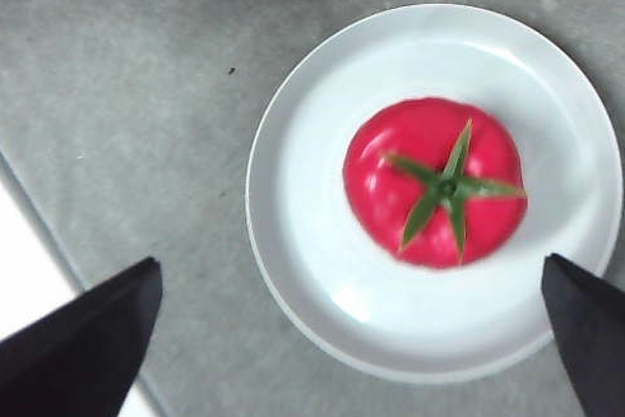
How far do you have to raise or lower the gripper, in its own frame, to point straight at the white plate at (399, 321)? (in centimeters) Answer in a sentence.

The up/down move of the end effector in its own frame that lines it up with the white plate is 11.5 centimeters down.

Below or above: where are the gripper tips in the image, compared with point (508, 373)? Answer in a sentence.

The gripper tips appear above point (508, 373) in the image.

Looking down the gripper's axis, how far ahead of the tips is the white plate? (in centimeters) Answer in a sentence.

Counting only the direction the gripper points, the white plate is ahead of the jaw tips by 12.5 centimeters.

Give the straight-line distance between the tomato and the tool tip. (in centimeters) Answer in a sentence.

From the end effector fingertips to the tomato it is 11.8 centimeters.

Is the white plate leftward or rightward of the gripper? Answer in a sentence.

Horizontally, the white plate is offset from the gripper to the right.

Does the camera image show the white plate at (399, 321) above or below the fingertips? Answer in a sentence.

In the camera image, the white plate at (399, 321) is below the fingertips.

